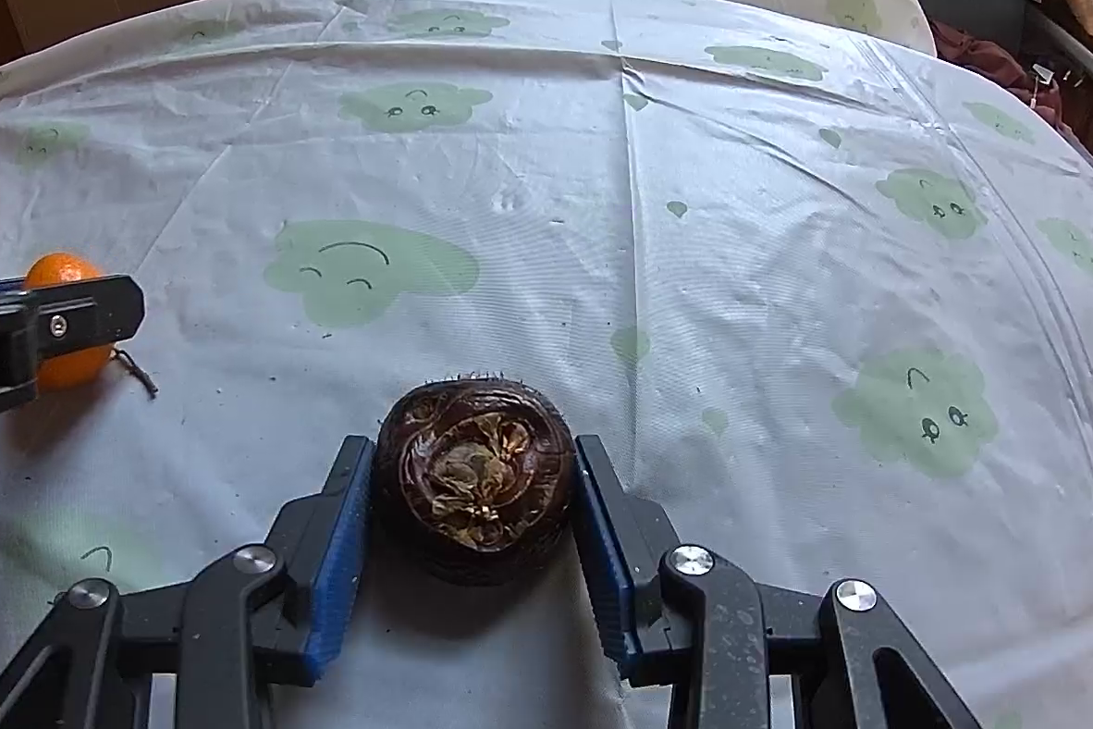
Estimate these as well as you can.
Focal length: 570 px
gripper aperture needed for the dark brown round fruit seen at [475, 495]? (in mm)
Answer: I'd say 39 millimetres.
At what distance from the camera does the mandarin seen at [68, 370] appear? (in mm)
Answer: Approximately 134 millimetres.
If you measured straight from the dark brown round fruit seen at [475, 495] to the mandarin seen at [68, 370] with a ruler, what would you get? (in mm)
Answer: Straight line: 123 millimetres.
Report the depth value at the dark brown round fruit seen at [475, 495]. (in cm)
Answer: I'd estimate 10.0 centimetres.
